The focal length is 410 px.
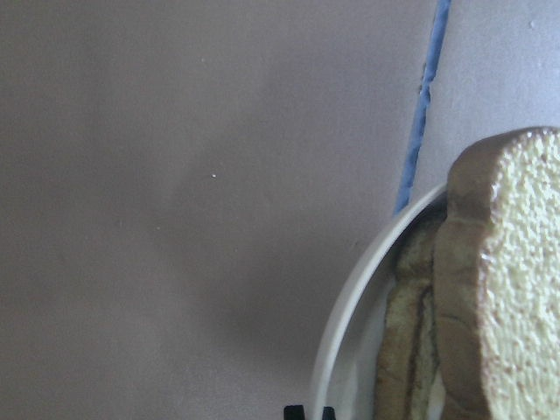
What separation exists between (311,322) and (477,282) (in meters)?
0.124

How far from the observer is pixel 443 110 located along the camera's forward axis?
0.254 m

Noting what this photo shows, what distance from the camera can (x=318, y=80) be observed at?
216 millimetres

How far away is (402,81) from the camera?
23.8cm

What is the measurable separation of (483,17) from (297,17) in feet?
0.438

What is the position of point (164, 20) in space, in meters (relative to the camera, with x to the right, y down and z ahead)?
(-0.051, -0.085, 0.181)

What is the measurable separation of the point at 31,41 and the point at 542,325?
0.215 m

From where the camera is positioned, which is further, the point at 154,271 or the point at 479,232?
the point at 154,271

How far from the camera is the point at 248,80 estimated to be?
200 millimetres

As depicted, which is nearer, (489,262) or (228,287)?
(489,262)

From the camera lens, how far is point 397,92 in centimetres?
23.8

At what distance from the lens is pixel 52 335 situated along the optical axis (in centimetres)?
17.9

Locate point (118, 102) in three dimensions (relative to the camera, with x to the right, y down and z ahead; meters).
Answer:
(-0.071, -0.048, 0.178)

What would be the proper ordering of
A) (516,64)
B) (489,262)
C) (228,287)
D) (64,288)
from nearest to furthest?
1. (489,262)
2. (64,288)
3. (228,287)
4. (516,64)

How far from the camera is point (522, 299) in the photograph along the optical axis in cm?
13.1

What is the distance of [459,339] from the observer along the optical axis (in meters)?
0.126

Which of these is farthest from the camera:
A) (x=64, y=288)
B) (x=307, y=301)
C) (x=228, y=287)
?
(x=307, y=301)

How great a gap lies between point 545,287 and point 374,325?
60mm

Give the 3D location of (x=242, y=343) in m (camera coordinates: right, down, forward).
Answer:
(-0.020, 0.070, 0.218)

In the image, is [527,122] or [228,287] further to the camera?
[527,122]

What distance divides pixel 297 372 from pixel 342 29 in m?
0.193

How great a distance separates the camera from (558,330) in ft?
0.447

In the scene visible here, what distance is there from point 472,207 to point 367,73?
12.1 centimetres
